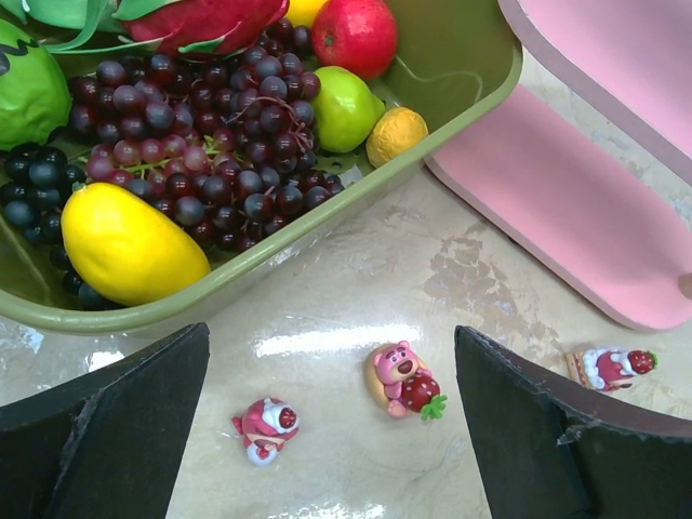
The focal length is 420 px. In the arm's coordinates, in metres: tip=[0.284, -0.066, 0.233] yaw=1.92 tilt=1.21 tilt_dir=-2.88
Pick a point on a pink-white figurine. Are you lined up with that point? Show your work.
Pink-white figurine: at (267, 424)
Where the gripper would land, going straight down: (274, 383)
Error right in the image ≈ -0.008 m
Error up in the image ≈ -0.031 m
Image right, in the arm's axes = (cos(yaw), sin(yaw)) = (cos(1.92), sin(1.92)) = (-0.342, 0.940)
Image up, in the arm's axes = (-sin(yaw), cos(yaw)) = (-0.940, -0.342)
Move = error right × image right + error up × image up = -0.008 × (-0.342, 0.940) + (-0.031) × (-0.940, -0.342) = (0.032, 0.003) m
Target = tip + move = (0.284, -0.066) + (0.032, 0.003) = (0.316, -0.063) m
Distance to move = √(0.032² + 0.003²) = 0.032 m
Lined up (within 0.02 m)? 0.032 ≥ 0.02, so no
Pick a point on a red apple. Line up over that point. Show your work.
Red apple: at (354, 31)
Where the gripper would land, going straight down: (274, 383)
Error right in the image ≈ 0.039 m
Error up in the image ≈ 0.286 m
Image right, in the arm's axes = (cos(yaw), sin(yaw)) = (cos(1.92), sin(1.92)) = (-0.342, 0.940)
Image up, in the arm's axes = (-sin(yaw), cos(yaw)) = (-0.940, -0.342)
Move = error right × image right + error up × image up = 0.039 × (-0.342, 0.940) + 0.286 × (-0.940, -0.342) = (-0.282, -0.061) m
Target = tip + move = (0.284, -0.066) + (-0.282, -0.061) = (0.002, -0.127) m
Distance to move = √((-0.282)² + (-0.061)²) = 0.289 m
Lined up already (within 0.02 m)? 0.289 ≥ 0.02, so no
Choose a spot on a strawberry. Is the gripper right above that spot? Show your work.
Strawberry: at (642, 361)
Where the gripper would land, going straight down: (274, 383)
Error right in the image ≈ 0.317 m
Error up in the image ≈ 0.021 m
Image right, in the arm's axes = (cos(yaw), sin(yaw)) = (cos(1.92), sin(1.92)) = (-0.342, 0.940)
Image up, in the arm's axes = (-sin(yaw), cos(yaw)) = (-0.940, -0.342)
Move = error right × image right + error up × image up = 0.317 × (-0.342, 0.940) + 0.021 × (-0.940, -0.342) = (-0.128, 0.291) m
Target = tip + move = (0.284, -0.066) + (-0.128, 0.291) = (0.156, 0.225) m
Distance to move = √((-0.128)² + 0.291²) = 0.318 m
Lined up (within 0.02 m)? 0.318 ≥ 0.02, so no
